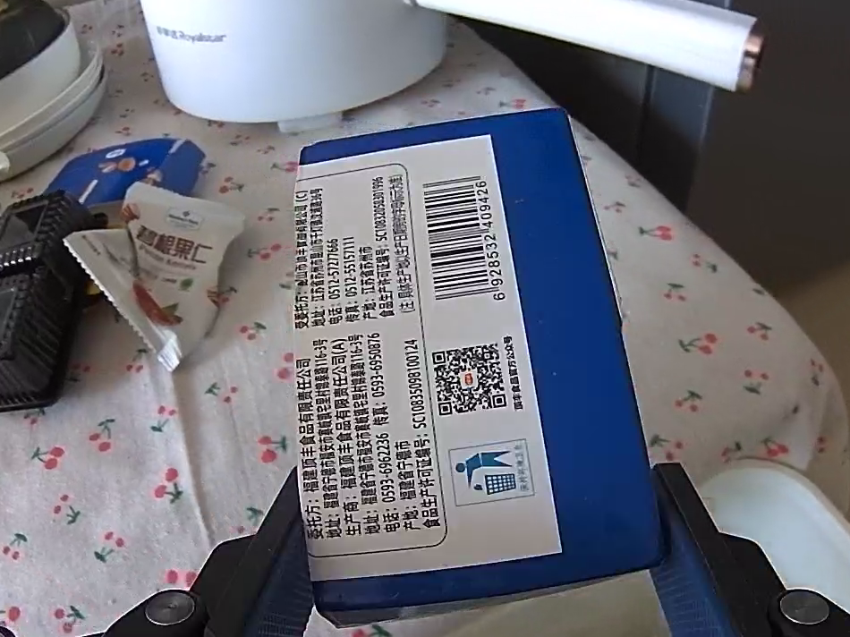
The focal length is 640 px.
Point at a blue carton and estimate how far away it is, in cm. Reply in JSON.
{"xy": [474, 461], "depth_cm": 9.1}
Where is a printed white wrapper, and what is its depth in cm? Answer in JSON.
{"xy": [156, 267], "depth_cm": 28.2}
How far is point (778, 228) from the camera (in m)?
0.585
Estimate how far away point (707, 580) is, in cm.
7.7
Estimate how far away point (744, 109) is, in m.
0.451
